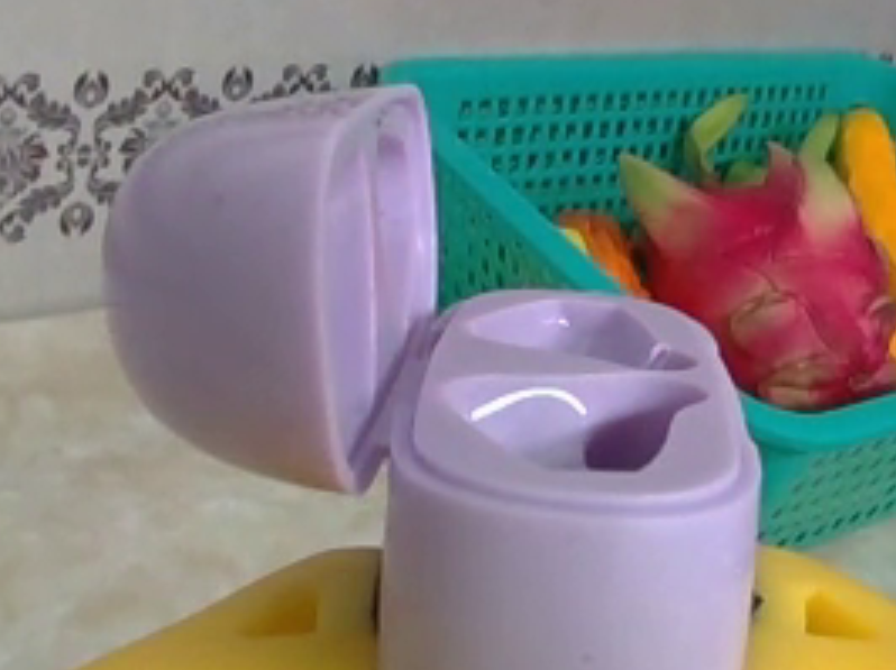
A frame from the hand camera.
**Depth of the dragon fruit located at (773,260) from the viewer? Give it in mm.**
533

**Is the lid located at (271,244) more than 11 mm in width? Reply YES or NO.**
YES

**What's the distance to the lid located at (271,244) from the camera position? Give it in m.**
0.080

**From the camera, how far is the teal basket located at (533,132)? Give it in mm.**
620

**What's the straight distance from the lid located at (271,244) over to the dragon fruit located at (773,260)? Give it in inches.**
18.4

